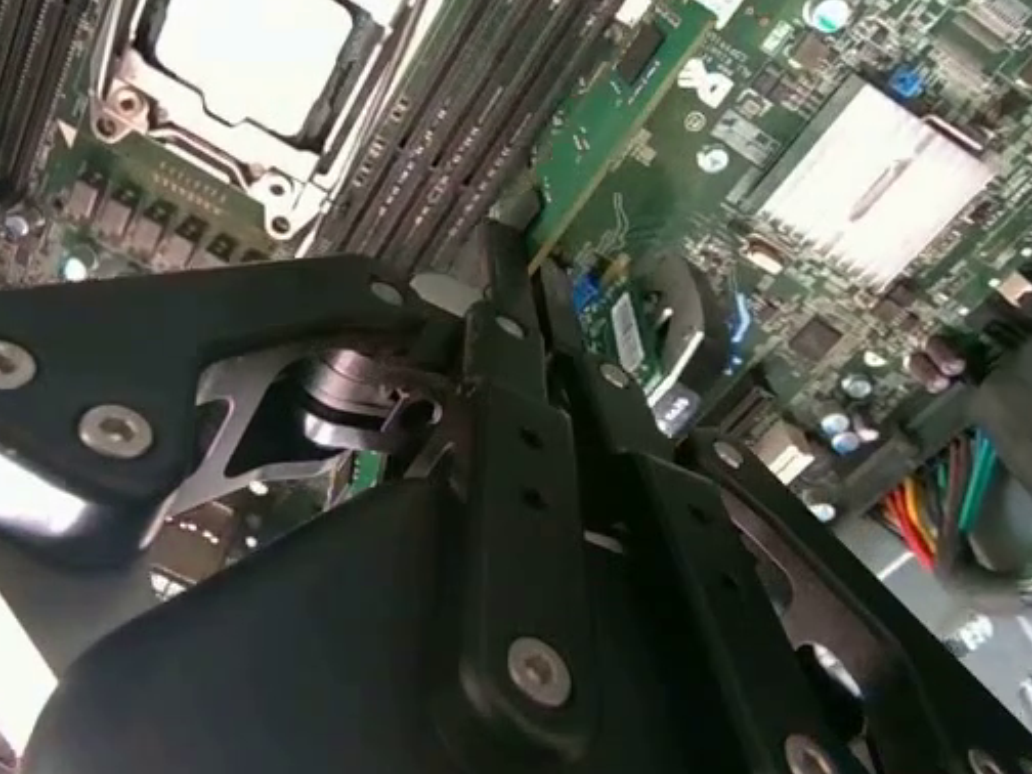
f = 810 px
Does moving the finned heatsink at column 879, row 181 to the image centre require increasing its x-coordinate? no
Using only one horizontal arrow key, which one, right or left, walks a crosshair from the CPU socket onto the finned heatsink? right
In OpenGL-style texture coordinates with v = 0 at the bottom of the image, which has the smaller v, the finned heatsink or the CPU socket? the finned heatsink
